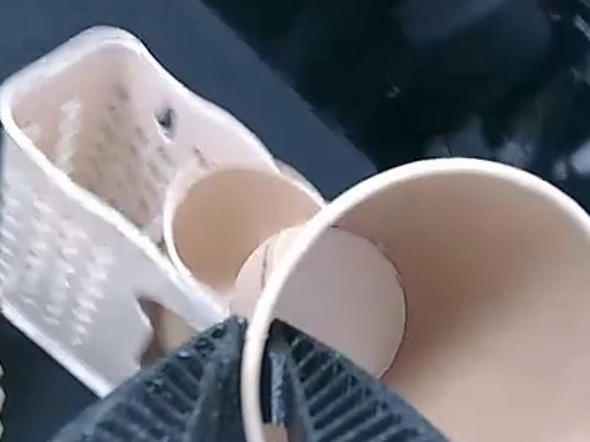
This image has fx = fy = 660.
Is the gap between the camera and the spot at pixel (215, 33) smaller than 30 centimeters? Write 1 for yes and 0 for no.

0

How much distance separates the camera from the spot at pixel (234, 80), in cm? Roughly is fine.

50 centimeters

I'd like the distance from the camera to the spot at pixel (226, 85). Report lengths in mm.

496 millimeters

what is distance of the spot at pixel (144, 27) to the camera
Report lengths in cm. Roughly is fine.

49 centimeters

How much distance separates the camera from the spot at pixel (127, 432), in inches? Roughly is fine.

4 inches

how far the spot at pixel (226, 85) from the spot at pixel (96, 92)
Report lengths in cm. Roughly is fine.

19 centimeters

